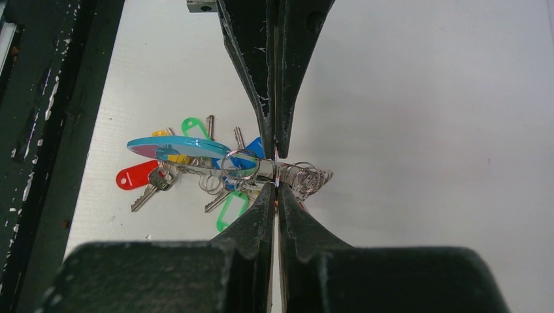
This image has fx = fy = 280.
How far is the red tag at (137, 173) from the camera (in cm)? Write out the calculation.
True span ≈ 2.2 cm
Endpoints: (135, 165), (141, 186)
Span in pixels = √((141 - 135)² + (186 - 165)²) = 22 px
Depth = focal length × true span / span in pixels = 280 × 2.2 / 22 = 28.0 cm
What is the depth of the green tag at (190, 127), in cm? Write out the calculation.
True span ≈ 2.6 cm
Endpoints: (181, 126), (205, 129)
Span in pixels = √((205 - 181)² + (129 - 126)²) = 24 px
Depth = focal length × true span / span in pixels = 280 × 2.6 / 24 = 30.3 cm
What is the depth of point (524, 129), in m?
0.459
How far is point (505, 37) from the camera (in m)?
0.492
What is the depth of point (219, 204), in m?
0.305
